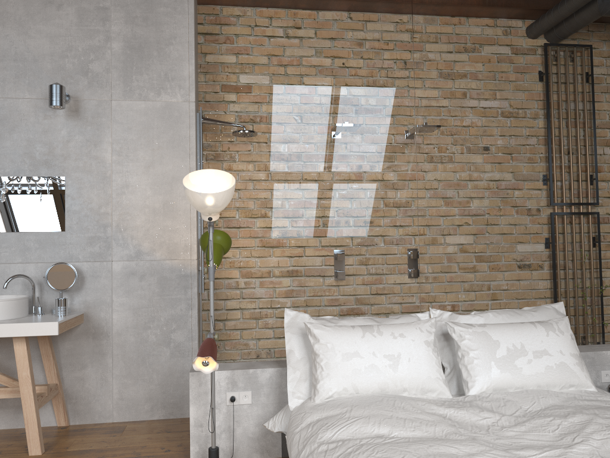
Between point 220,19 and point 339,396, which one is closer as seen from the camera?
point 339,396

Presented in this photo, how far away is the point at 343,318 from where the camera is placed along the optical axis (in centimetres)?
299

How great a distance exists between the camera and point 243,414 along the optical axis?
293cm

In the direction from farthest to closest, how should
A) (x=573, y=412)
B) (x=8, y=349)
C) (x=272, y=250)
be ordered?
1. (x=8, y=349)
2. (x=272, y=250)
3. (x=573, y=412)

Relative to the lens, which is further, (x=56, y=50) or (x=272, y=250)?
(x=56, y=50)

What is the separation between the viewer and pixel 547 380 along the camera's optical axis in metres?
2.72

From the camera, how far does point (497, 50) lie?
136 inches

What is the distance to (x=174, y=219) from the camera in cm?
374

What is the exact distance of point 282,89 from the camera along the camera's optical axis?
3.25 m

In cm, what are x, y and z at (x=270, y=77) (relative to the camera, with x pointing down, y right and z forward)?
(-93, -21, 324)

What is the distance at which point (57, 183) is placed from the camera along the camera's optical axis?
143 inches

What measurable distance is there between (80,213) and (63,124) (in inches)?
24.7

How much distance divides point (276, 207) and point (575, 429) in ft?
6.26

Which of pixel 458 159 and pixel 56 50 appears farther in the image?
pixel 56 50

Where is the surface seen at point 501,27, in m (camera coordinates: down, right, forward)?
(-1.33, 1.30, 3.48)

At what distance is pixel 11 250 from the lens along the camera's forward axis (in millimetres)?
3580

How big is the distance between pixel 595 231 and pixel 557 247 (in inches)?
11.5

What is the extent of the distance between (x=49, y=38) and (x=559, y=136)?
11.6 ft

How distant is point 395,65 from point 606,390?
240 cm

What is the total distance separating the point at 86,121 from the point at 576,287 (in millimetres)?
3506

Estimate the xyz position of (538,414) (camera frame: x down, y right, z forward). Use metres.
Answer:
(0.84, 1.06, 2.40)

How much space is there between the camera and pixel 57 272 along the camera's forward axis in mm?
3505

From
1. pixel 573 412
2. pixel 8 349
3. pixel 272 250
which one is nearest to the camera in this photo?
pixel 573 412
